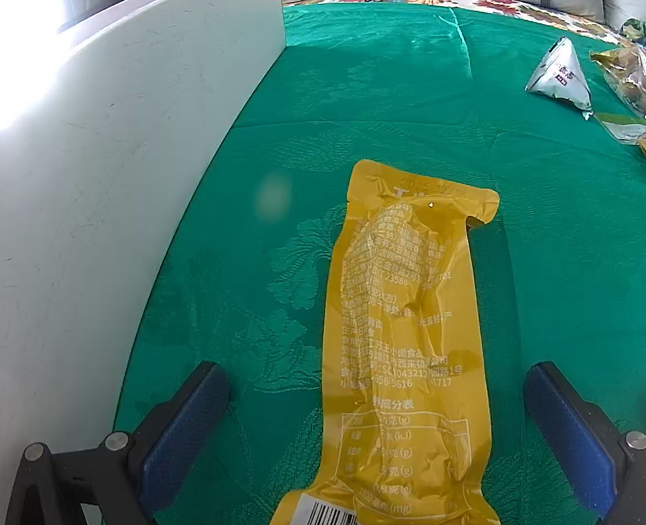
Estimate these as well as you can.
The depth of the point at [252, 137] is 0.20 m.
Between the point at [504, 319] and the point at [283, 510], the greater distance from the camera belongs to the point at [504, 319].
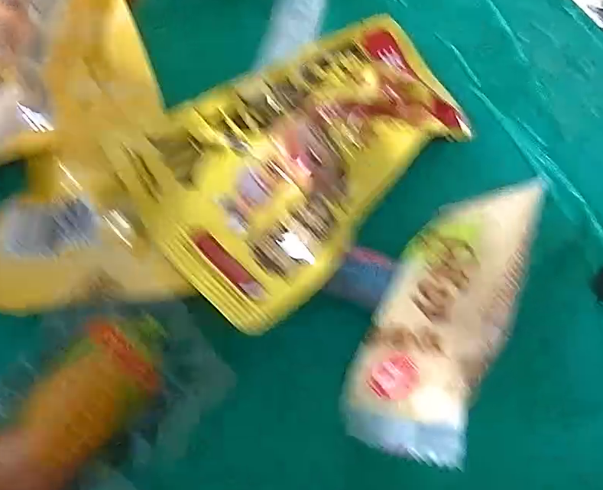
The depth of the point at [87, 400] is 0.10 m.
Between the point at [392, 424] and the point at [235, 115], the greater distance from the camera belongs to the point at [235, 115].
